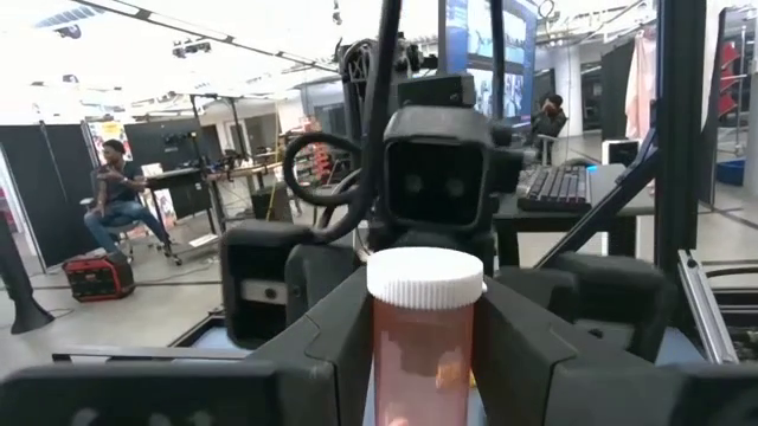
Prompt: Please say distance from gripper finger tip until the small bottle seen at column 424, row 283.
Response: 0.030 m

